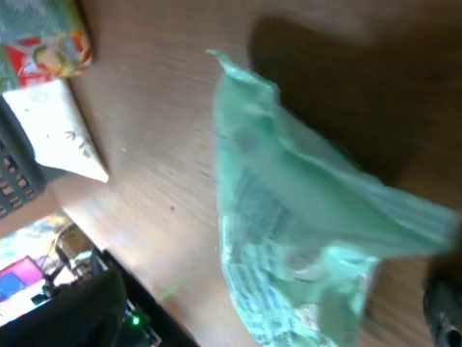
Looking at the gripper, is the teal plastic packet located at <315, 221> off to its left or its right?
Right!
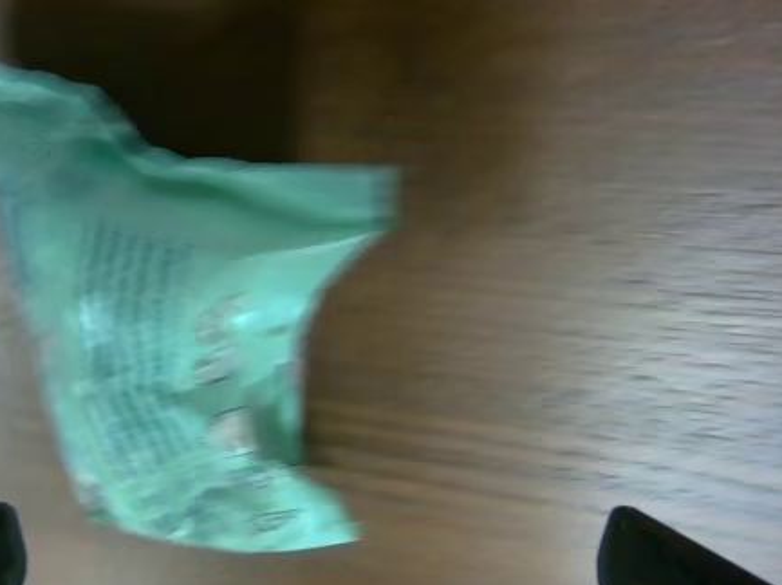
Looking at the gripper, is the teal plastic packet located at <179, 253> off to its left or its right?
Left!
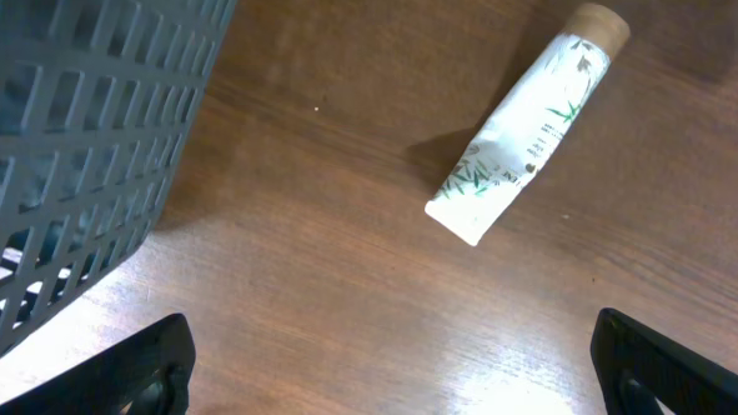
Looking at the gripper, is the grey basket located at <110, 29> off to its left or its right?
Left!
